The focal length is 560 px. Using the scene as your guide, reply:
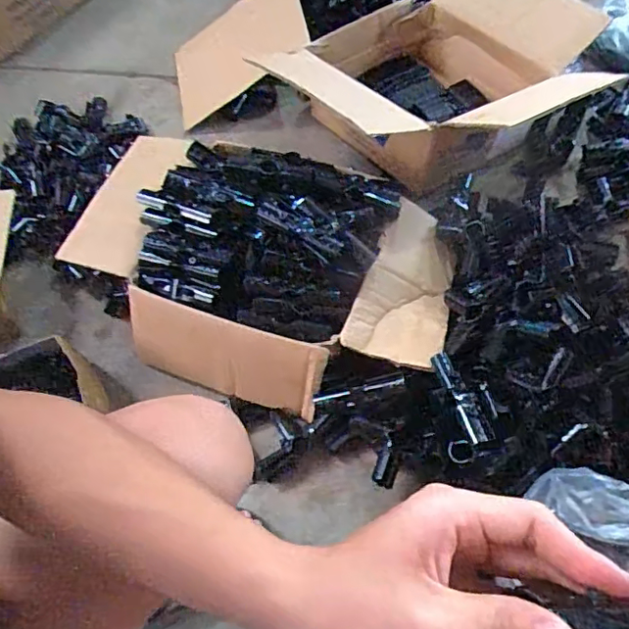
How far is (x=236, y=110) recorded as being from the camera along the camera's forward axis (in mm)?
1128

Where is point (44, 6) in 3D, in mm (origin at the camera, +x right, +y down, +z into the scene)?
(-638, -728, 1312)

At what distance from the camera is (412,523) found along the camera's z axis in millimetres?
251

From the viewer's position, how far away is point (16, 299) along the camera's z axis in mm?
946

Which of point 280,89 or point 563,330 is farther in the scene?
point 280,89

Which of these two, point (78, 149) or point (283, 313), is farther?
point (78, 149)

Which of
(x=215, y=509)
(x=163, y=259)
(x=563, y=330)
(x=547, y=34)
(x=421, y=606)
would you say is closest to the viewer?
(x=421, y=606)

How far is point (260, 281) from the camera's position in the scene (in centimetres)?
75.8

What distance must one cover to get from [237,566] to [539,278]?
1.981 ft

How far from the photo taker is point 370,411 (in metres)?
0.76

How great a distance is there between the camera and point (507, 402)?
2.309 feet

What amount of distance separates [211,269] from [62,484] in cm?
49.0

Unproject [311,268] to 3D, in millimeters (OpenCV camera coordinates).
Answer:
(-5, -62, 750)

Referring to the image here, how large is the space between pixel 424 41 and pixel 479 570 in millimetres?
1082

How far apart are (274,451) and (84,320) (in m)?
0.40

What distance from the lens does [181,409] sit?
1.331 ft

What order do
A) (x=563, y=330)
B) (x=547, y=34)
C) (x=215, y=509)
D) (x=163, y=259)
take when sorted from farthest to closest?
(x=547, y=34) → (x=163, y=259) → (x=563, y=330) → (x=215, y=509)

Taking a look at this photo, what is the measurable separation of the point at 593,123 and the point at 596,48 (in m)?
0.20

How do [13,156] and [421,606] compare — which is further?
[13,156]

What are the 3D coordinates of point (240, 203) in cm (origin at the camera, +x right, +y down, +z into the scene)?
(-10.5, -15.8, 78.7)

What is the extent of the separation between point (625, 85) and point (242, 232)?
81.5cm

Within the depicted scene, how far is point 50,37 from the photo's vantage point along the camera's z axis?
1.35m

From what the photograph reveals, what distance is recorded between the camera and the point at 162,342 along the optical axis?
84.4cm
